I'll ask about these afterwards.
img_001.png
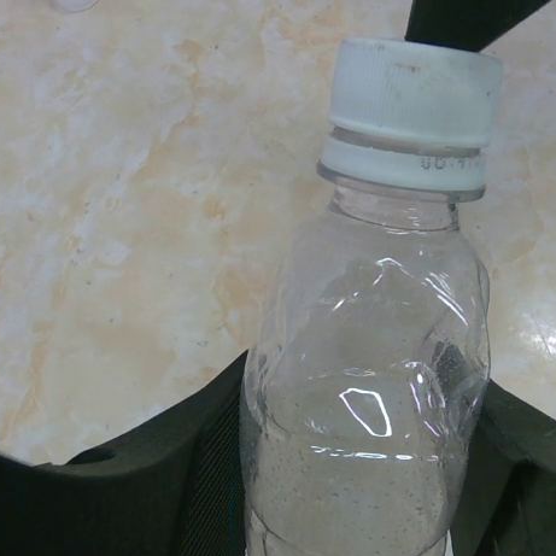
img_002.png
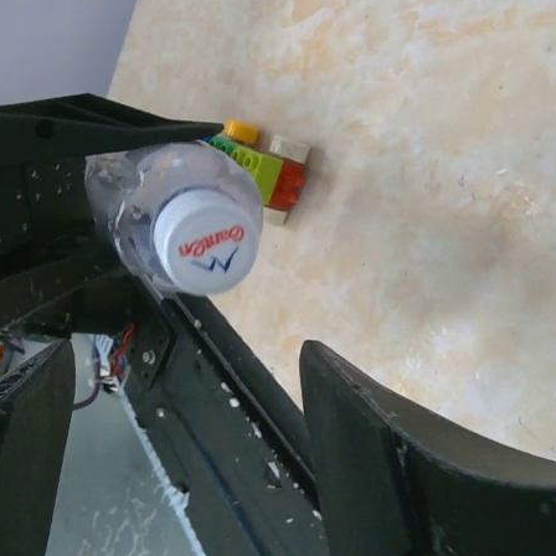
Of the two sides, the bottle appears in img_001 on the right.
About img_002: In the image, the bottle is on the left.
